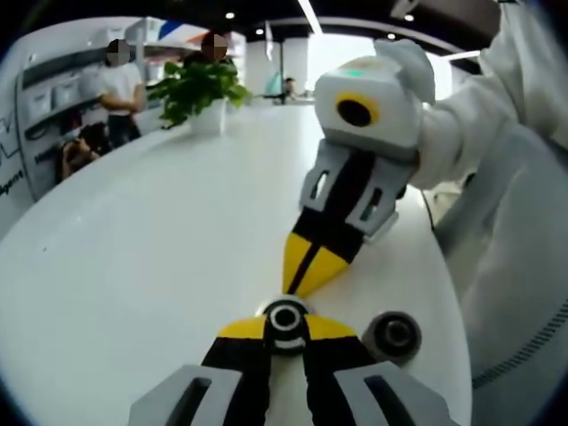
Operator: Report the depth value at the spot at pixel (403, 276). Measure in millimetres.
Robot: It's about 165 millimetres away.
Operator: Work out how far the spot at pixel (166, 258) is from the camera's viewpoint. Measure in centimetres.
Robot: 18.6 centimetres or so.
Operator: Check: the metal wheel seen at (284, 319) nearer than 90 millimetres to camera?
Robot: No.
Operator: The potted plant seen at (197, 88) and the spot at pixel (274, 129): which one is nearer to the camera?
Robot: The potted plant seen at (197, 88) sits closer.
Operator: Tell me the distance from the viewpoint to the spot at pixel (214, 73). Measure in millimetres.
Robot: Maybe 537 millimetres.
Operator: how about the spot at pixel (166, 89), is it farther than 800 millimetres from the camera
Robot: No.
